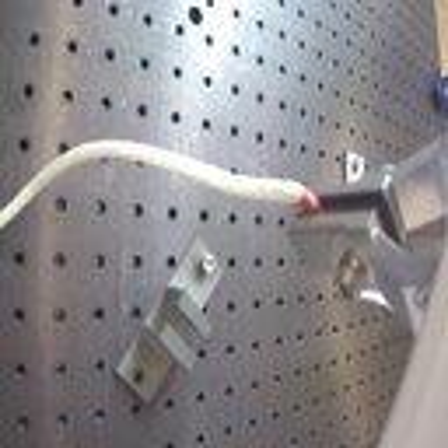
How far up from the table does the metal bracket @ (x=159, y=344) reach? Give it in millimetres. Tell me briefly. It's 29 millimetres tall.
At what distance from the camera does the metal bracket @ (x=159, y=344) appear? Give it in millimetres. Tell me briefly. Approximately 237 millimetres.
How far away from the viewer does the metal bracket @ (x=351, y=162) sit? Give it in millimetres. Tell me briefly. I'd estimate 357 millimetres.
